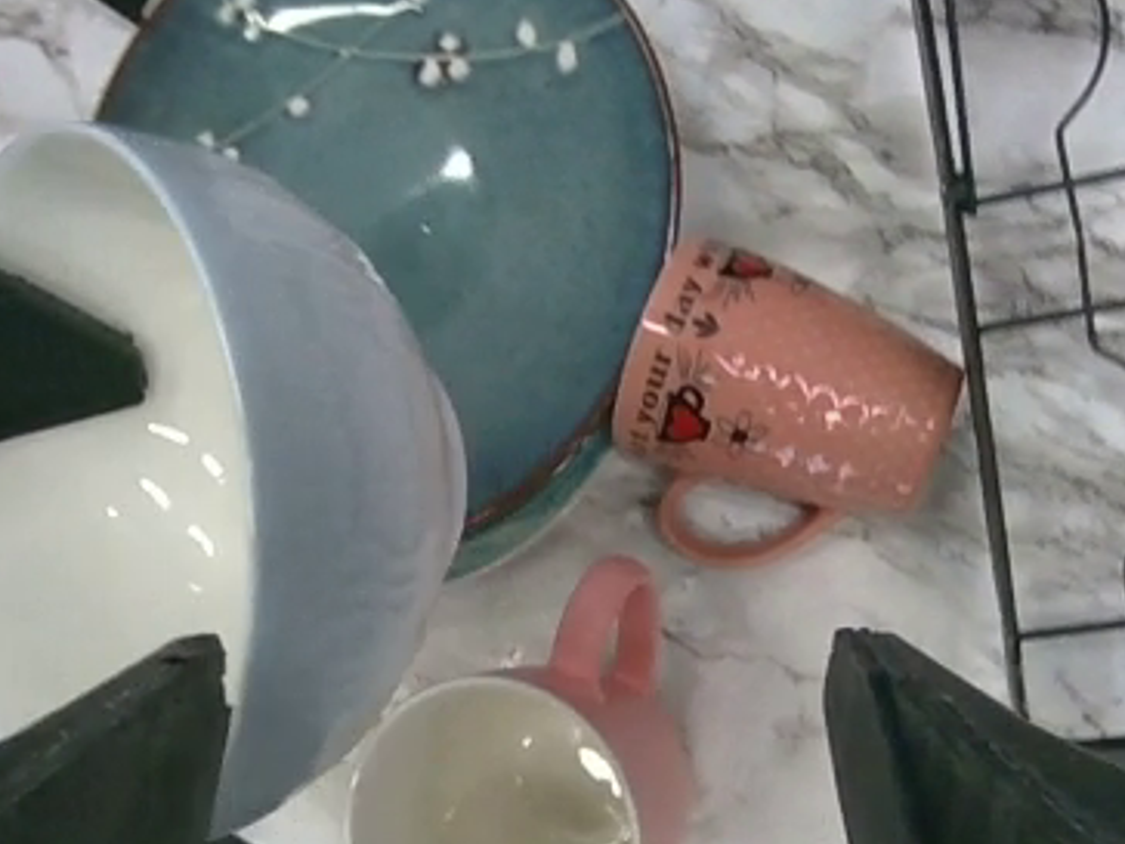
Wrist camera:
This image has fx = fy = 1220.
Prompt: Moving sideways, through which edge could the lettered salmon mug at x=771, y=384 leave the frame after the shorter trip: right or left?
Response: Right

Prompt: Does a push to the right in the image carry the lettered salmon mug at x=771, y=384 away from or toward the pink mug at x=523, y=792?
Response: Away from

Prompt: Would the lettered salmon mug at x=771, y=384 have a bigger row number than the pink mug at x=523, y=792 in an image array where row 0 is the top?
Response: No

